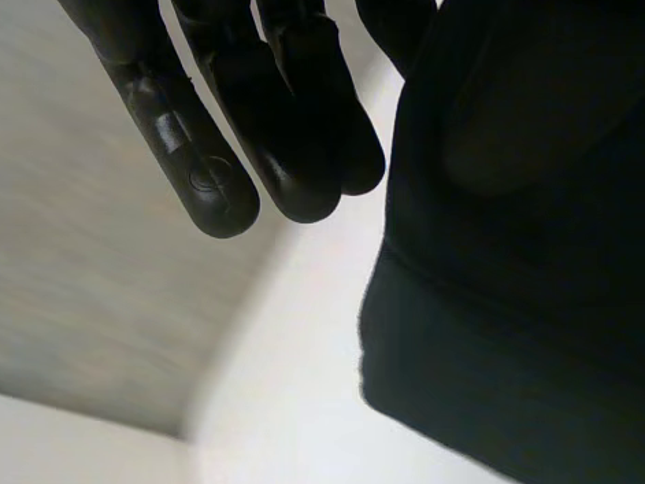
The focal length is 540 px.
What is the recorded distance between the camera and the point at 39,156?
56.6 cm

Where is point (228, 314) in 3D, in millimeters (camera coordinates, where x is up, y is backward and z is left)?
(-87, -662, 113)

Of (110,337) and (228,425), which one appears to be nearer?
(228,425)

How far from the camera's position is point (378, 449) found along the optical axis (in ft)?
1.110

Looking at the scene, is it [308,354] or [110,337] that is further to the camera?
[110,337]

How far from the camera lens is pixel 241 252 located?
2.195 feet

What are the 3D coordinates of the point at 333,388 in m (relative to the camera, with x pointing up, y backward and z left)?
(-0.111, -0.409, -0.009)

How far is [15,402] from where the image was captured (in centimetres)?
60.1

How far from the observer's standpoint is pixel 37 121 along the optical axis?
556mm

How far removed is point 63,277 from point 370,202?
0.358m

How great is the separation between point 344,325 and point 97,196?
12.90 inches

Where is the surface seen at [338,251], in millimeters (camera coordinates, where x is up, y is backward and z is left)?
(-9, -487, -16)

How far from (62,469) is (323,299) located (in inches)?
12.20

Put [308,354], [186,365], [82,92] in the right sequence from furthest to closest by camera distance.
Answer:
[186,365] → [82,92] → [308,354]

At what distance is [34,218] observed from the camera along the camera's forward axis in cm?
58.3

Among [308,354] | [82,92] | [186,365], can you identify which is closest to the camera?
[308,354]

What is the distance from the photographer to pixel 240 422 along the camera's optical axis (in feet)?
1.694

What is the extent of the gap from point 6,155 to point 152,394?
0.321 meters

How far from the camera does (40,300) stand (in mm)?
609

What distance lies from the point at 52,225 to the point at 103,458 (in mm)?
251

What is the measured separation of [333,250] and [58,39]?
1.125 ft

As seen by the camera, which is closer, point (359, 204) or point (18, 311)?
point (359, 204)

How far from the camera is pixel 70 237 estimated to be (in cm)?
60.0
